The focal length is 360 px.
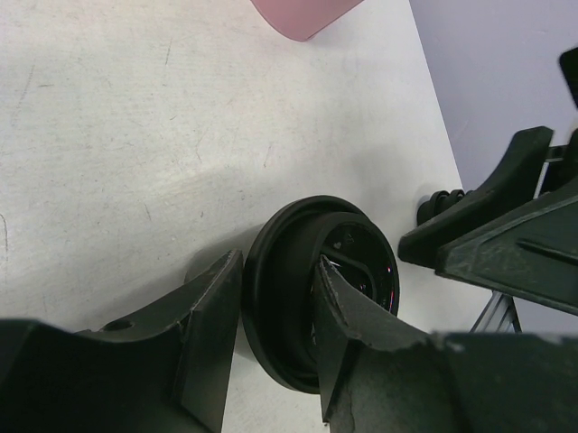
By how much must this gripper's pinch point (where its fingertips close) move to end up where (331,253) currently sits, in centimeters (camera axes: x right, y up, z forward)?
(2.4, 0.3, 0.0)

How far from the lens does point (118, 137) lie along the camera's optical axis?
0.200 meters

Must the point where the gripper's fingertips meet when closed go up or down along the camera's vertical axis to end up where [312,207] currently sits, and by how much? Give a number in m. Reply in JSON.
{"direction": "up", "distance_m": 0.023}

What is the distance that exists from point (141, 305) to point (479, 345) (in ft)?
0.637

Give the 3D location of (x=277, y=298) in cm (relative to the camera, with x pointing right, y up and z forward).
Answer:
(-0.4, -3.0, 14.0)

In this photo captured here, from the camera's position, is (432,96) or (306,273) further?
(432,96)

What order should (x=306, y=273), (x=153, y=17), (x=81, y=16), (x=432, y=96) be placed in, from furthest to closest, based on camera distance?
(x=432, y=96)
(x=153, y=17)
(x=81, y=16)
(x=306, y=273)

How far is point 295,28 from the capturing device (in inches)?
11.72

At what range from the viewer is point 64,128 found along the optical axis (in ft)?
0.598

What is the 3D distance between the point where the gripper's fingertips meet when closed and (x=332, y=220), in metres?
0.030

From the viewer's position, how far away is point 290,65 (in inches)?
12.01

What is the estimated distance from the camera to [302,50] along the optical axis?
318mm

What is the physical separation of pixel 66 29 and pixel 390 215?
1.026 ft

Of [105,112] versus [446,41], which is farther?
[446,41]

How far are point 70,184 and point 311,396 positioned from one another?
0.218 meters

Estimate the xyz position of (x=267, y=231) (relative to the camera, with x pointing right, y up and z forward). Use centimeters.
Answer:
(-0.8, -0.4, 14.9)

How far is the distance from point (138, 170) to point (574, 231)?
0.220 meters

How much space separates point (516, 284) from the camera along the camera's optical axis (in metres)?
0.152

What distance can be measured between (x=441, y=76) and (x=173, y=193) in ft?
1.825

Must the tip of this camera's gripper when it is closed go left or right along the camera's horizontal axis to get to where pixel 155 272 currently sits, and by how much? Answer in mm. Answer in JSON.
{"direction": "left", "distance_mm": 70}

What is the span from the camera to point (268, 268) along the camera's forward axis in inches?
5.74

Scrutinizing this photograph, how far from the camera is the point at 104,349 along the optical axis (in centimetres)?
4.2

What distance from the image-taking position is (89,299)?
179 mm

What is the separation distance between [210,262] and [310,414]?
14.2 cm

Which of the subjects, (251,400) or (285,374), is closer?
(285,374)

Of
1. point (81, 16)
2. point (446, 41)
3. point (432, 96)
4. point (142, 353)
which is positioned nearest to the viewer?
point (142, 353)

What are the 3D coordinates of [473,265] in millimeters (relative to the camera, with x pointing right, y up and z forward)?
(79, -19, 149)
